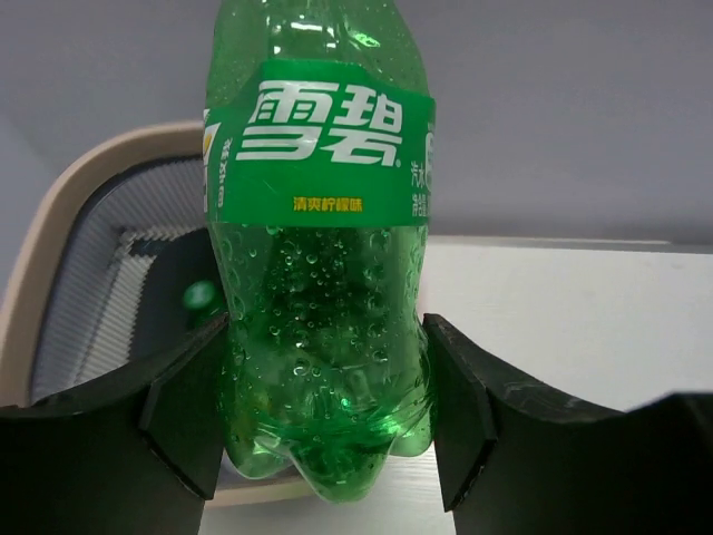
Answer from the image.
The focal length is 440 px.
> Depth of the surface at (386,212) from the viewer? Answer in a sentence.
The camera sees the surface at (386,212) at a depth of 10.5 centimetres.
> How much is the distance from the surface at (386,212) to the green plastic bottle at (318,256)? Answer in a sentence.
The distance from the surface at (386,212) to the green plastic bottle at (318,256) is 1.9 centimetres.
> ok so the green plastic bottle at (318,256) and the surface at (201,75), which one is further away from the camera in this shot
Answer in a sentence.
Comparing the green plastic bottle at (318,256) with the surface at (201,75), the object at greater depth is the surface at (201,75).
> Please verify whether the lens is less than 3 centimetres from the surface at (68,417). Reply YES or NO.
NO.
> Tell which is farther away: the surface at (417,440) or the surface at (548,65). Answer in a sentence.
Between the surface at (417,440) and the surface at (548,65), the one lying at greater depth is the surface at (548,65).
